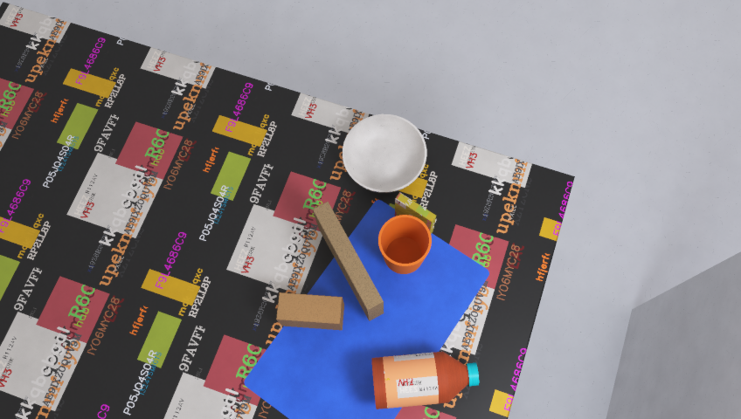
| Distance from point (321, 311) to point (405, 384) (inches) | 6 in |
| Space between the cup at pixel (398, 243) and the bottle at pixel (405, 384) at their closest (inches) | 5 in |
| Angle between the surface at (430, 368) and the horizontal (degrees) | 17 degrees |
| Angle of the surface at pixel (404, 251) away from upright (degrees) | 90 degrees |
